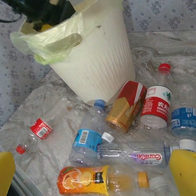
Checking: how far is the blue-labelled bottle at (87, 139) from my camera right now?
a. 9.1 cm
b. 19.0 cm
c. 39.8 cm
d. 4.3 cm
c
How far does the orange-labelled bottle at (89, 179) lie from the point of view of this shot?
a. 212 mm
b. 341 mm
b
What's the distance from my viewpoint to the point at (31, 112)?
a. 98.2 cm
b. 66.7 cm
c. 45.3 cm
b
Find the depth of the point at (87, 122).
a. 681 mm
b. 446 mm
b
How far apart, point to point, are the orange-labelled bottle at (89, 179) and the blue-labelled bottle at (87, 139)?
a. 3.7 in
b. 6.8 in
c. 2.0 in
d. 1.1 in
a
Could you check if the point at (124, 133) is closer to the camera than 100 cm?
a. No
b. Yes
b
